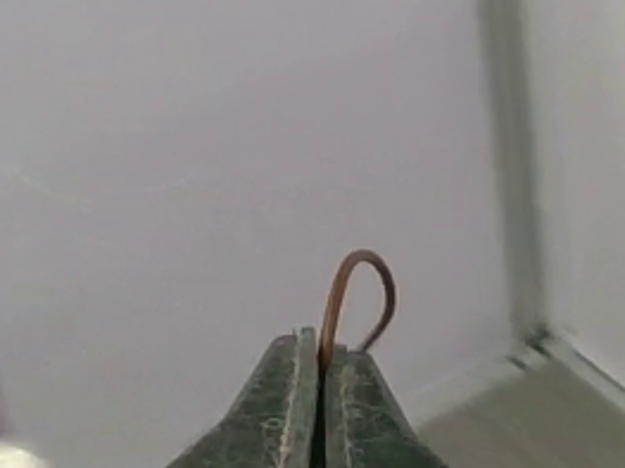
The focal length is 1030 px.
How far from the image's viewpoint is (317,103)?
0.87 m

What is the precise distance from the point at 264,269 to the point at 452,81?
0.24 metres

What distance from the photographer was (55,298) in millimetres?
836

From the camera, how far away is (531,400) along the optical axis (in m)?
0.97

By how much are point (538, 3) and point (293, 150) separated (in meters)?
0.24

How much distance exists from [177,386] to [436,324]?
27.1cm

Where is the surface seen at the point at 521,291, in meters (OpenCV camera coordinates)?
(0.215, 0.059, 1.047)

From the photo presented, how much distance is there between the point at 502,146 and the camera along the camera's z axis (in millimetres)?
960

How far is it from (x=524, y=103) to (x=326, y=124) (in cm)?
19.0

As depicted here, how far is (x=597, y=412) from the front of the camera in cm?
93.9

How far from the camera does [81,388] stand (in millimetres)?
880

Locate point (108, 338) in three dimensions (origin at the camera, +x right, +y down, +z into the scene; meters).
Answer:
(-0.172, 0.089, 0.873)

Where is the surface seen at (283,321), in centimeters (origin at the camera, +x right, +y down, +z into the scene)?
(-2.5, 8.1, 94.6)

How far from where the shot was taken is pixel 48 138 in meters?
0.78

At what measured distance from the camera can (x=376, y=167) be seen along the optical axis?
920 millimetres

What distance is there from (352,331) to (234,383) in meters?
0.13

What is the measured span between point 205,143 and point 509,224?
0.33 meters

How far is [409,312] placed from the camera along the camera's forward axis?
1.01 meters
